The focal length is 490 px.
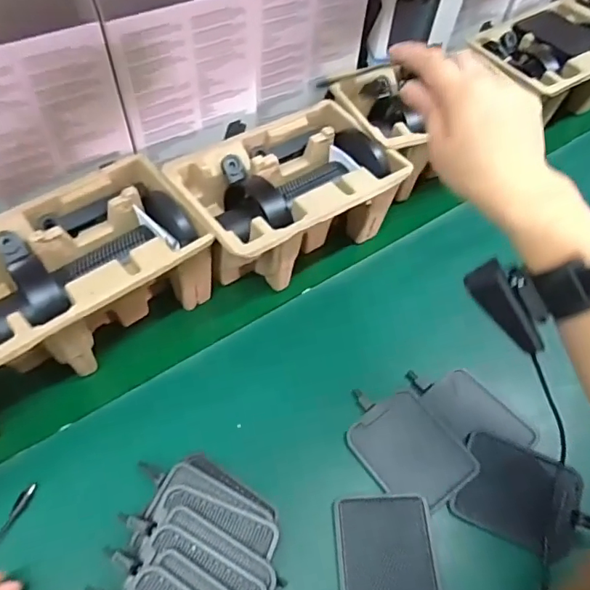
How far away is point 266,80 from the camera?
0.571 metres

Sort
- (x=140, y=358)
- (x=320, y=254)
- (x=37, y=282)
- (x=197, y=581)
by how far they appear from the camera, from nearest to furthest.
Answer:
(x=197, y=581), (x=37, y=282), (x=140, y=358), (x=320, y=254)

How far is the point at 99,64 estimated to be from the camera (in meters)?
0.451

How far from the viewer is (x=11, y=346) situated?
37.7 centimetres

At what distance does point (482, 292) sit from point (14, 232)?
40.9 centimetres

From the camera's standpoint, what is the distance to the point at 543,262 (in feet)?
1.030

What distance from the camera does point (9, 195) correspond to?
483mm

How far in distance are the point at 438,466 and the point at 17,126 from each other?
486mm

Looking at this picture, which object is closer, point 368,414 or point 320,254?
point 368,414

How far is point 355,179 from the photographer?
50.6 centimetres

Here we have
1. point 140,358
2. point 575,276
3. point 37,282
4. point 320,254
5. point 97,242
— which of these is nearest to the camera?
point 575,276

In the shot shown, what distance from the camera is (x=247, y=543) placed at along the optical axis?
0.376 meters

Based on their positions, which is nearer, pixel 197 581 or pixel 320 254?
pixel 197 581

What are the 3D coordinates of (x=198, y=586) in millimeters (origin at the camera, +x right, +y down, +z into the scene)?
(-72, 218, 357)

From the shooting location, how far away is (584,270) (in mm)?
301

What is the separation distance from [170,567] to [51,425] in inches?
8.09

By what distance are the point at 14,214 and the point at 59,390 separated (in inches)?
6.99

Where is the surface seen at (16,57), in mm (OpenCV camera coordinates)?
(-232, -197, 411)

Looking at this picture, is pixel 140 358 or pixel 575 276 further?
pixel 140 358

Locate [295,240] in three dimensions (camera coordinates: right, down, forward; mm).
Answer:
(0, -54, 498)

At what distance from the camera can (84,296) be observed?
410mm

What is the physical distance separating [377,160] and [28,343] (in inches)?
15.07

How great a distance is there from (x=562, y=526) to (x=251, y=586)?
26.3cm
